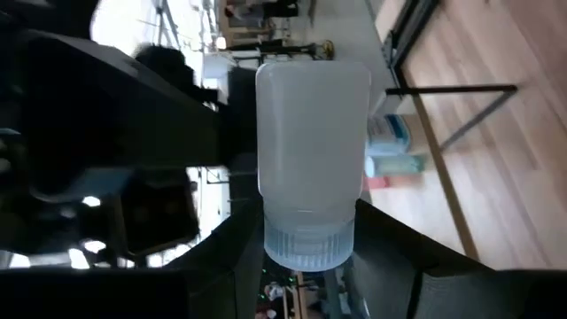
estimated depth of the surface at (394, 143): 13.7in
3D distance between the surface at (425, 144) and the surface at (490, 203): 7.5in
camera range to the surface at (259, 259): 3.4in
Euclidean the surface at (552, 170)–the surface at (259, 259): 16.1in
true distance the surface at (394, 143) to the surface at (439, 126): 10.0in
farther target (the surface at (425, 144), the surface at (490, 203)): The surface at (490, 203)
